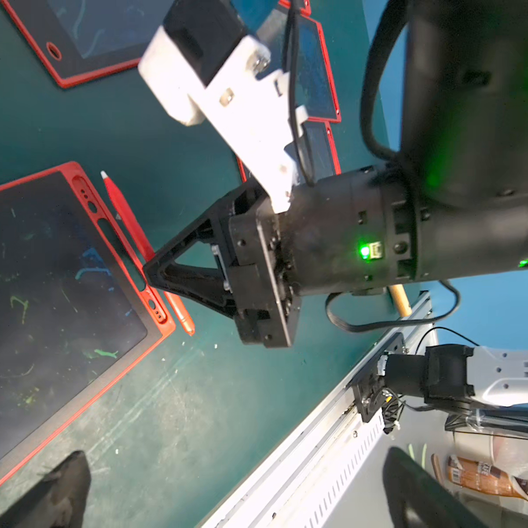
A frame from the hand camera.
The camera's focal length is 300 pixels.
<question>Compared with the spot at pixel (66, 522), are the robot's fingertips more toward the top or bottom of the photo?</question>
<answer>Top</answer>
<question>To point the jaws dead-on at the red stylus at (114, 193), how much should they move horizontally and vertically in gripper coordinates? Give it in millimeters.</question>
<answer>94 mm to the left / 43 mm up</answer>
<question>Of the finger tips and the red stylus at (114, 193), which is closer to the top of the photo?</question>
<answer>The red stylus at (114, 193)</answer>
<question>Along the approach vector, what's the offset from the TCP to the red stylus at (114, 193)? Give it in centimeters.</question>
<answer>Around 16.9 cm</answer>
